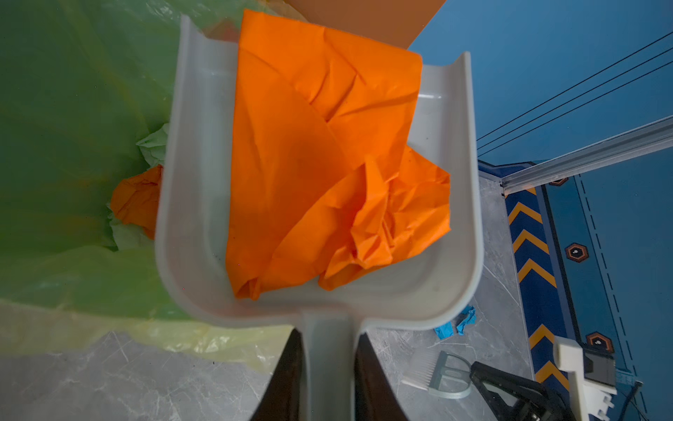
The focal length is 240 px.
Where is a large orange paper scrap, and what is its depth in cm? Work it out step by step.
Position in the image: (309, 164)
Edges: (335, 288), (349, 33)
Size in pixels = sqrt((349 - 335)^2 + (288 - 33)^2) = 255 px
Real size: about 9.8 cm
Depth = focal length * real size / size in pixels = 240 * 9.8 / 255 = 9.2 cm
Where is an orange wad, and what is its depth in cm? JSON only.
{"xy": [134, 200], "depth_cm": 26.2}
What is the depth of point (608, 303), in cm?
54.7
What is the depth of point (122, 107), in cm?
23.5
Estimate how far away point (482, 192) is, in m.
0.678
